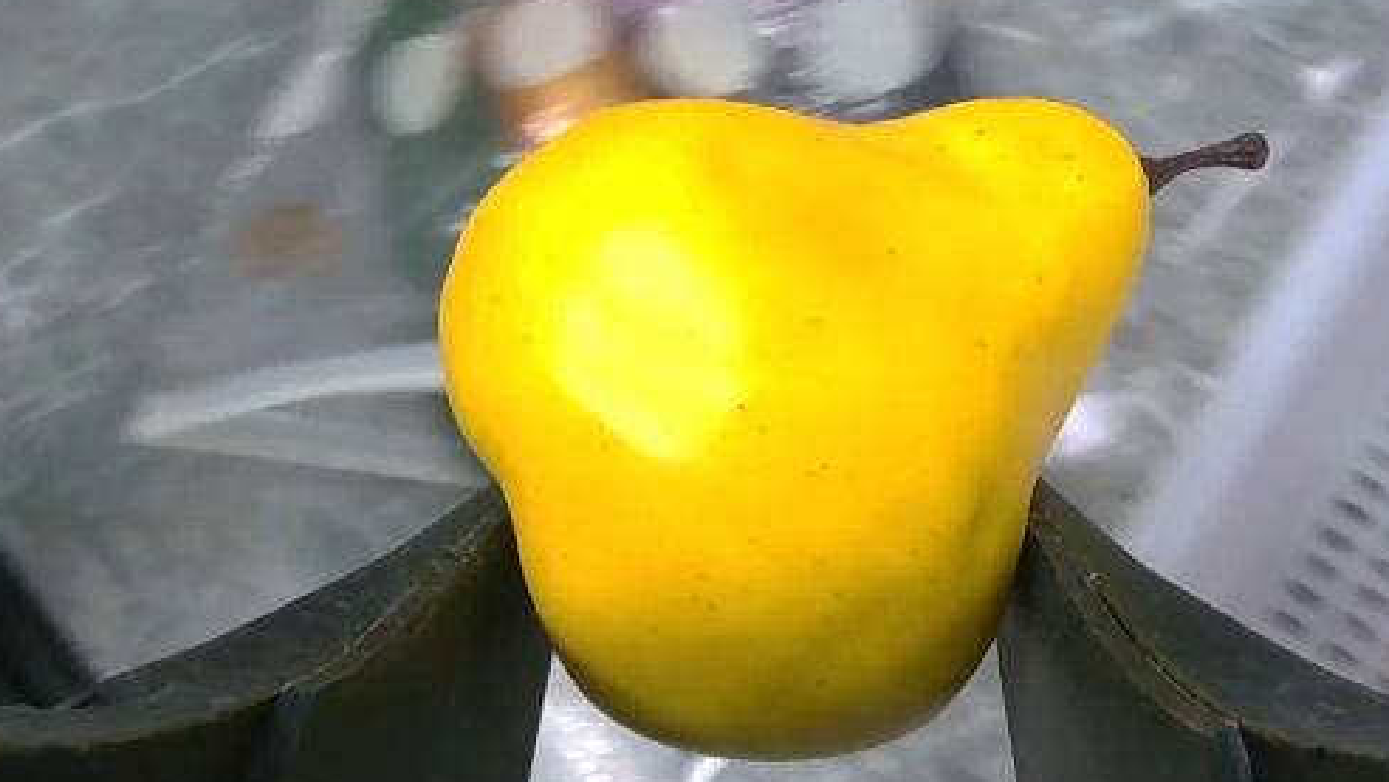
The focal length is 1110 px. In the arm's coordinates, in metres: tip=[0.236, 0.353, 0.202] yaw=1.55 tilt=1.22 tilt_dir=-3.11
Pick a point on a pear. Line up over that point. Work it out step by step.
Pear: at (794, 396)
Going straight down, the gripper lands at: (775, 498)
Error right in the image ~ 0.010 m
Error up in the image ~ -0.001 m
Image right, in the arm's axes = (cos(yaw), sin(yaw)) = (cos(1.55), sin(1.55)) = (0.021, 1.000)
Image up, in the arm's axes = (-sin(yaw), cos(yaw)) = (-1.000, 0.021)
Move = error right * image right + error up * image up = 0.010 * (0.021, 1.000) + (-0.001) * (-1.000, 0.021) = (0.001, 0.010) m
New position = tip + move = (0.236, 0.353) + (0.001, 0.010) = (0.237, 0.363) m
Length of the move = sqrt(0.001**2 + 0.010**2) = 0.010 m
Lined up to begin with (within 0.02 m)? 0.010 < 0.02, so yes
